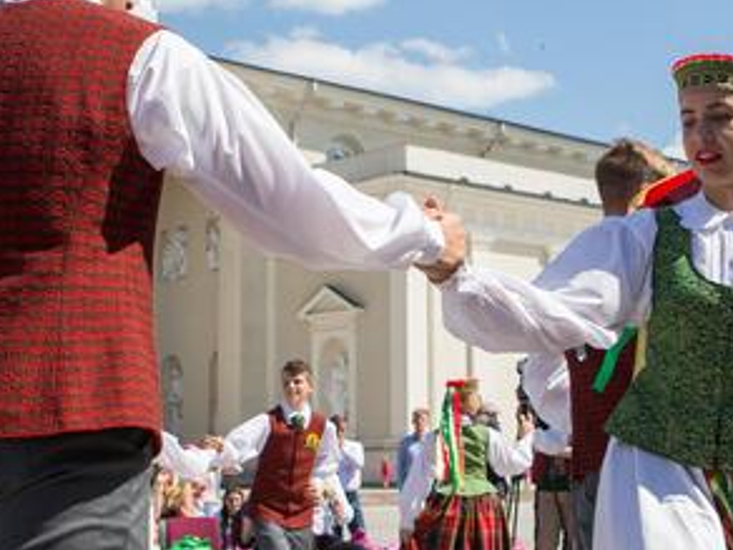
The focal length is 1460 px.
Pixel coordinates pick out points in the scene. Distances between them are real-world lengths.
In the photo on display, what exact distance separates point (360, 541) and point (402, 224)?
10.2 meters

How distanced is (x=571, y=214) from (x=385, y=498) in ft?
37.8

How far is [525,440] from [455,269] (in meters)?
11.4

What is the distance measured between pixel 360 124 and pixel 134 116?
44593 mm

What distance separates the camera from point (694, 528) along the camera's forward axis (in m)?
3.35

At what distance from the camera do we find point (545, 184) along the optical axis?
40.6m

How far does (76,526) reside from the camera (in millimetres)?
2677

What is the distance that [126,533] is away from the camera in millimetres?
2754

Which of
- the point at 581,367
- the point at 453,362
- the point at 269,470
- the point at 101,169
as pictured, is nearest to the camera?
the point at 101,169

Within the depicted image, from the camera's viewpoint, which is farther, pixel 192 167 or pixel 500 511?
pixel 500 511

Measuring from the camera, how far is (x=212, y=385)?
43350mm

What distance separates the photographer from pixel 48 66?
280 cm

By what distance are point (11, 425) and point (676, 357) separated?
5.46ft

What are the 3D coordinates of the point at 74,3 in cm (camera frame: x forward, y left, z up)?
(294, 58, 54)

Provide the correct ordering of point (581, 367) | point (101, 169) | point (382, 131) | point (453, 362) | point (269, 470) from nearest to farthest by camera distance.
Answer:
point (101, 169) → point (581, 367) → point (269, 470) → point (453, 362) → point (382, 131)

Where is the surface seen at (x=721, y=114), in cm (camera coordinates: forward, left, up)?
(385, -95, 43)

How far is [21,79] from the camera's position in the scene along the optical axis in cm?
280

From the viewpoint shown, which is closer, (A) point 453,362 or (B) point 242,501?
(B) point 242,501

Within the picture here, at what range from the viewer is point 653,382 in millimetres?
3603

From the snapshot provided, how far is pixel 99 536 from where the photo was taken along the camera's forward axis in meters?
2.70

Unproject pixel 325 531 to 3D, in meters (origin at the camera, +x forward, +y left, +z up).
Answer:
(13.36, 0.36, -2.28)

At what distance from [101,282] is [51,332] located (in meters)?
0.13

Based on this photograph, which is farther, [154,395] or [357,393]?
[357,393]
